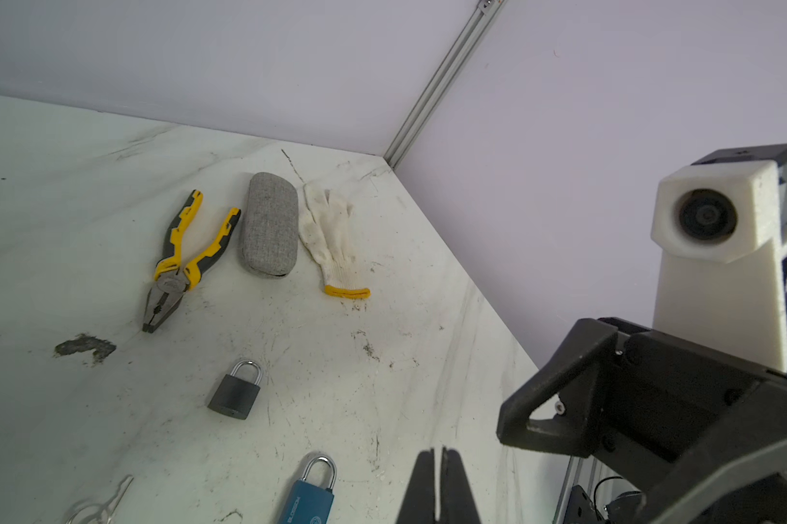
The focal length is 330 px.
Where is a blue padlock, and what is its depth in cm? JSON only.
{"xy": [301, 522], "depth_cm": 26.6}
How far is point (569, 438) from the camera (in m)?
0.158
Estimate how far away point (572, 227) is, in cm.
65.7
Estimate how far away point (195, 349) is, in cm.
30.0
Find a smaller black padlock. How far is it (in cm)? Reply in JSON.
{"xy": [234, 397], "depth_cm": 28.8}
